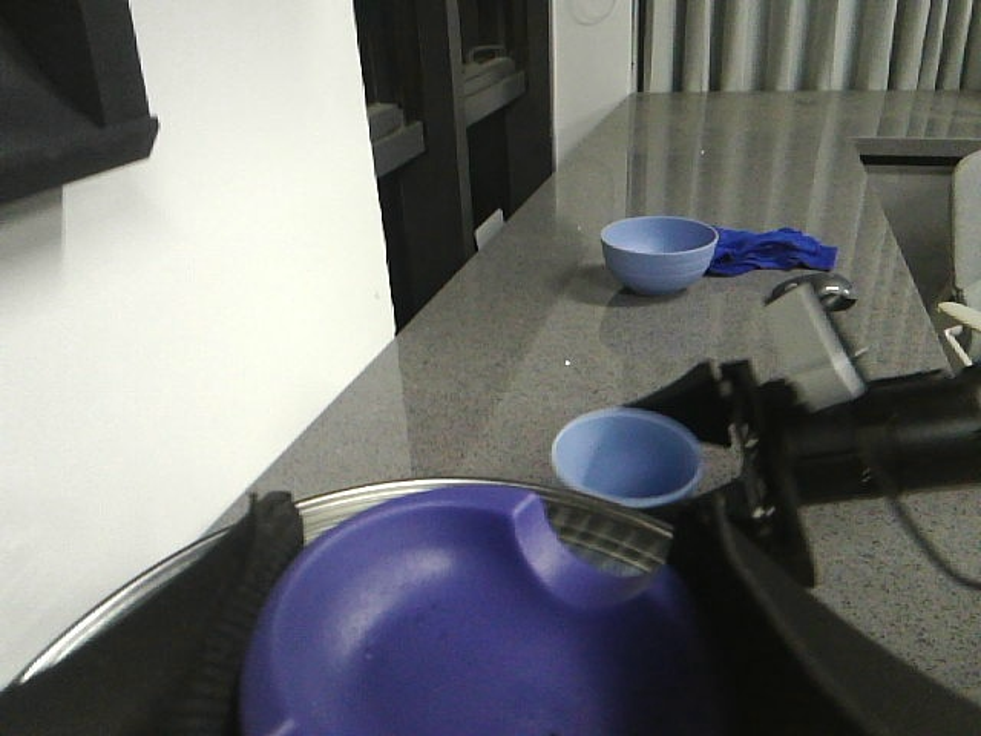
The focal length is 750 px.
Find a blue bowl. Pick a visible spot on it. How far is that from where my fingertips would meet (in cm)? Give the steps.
Where the fingertips would meet: at (488, 552), depth ~ 11.6 cm
Blue bowl: at (679, 241), depth ~ 97.6 cm
Ahead = object depth - fingertip depth = 97.6 - 11.6 = 86.0 cm
Right of the fingertips ~ 24.3 cm
Down from the fingertips ~ -15.6 cm
Straight-line distance = sqrt(ahead**2 + right**2 + down**2) = sqrt(86.0**2 + 24.3**2 + (-15.6)**2) = 90.7 cm
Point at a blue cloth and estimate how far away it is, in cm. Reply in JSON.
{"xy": [785, 249], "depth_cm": 100.7}
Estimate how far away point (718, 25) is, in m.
2.28
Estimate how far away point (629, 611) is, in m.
0.11
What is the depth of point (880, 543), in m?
0.55
